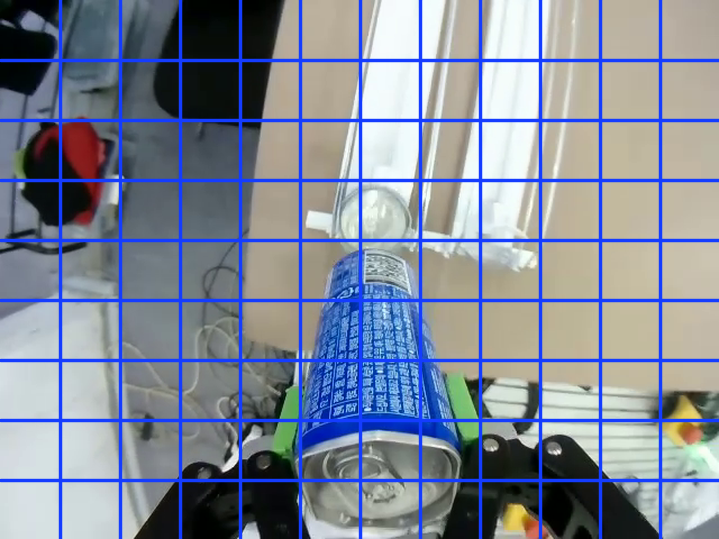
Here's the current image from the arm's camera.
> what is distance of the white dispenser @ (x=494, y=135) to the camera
382 millimeters
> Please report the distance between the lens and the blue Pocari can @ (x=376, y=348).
133 millimeters
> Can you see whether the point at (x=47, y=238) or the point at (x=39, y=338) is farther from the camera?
the point at (x=47, y=238)
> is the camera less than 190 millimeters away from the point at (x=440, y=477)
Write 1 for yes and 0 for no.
1
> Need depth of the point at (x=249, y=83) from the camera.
837 millimeters
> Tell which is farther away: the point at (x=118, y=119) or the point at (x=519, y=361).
the point at (x=118, y=119)
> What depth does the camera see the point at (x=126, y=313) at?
1445 millimeters
